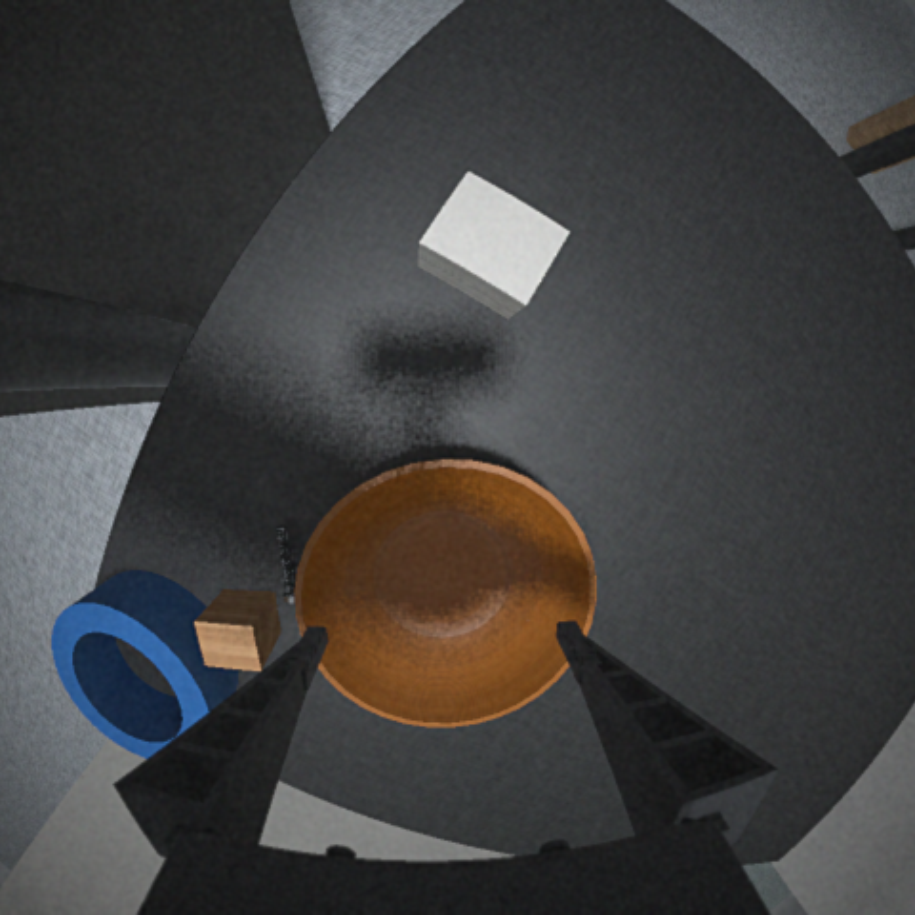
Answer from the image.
Q1. Would the hand remain short of the bowl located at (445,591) following a 3 centimeters forward move along its axis?
A. Yes
B. No
A1. A

Q2. Would the hand remain short of the block located at (239,630) following a 7.9 centimeters forward move along its axis?
A. No
B. Yes
A2. A

Q3. Would the hand remain short of the roll of tape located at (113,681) following a 2.2 centimeters forward move along its axis?
A. Yes
B. No
A3. A

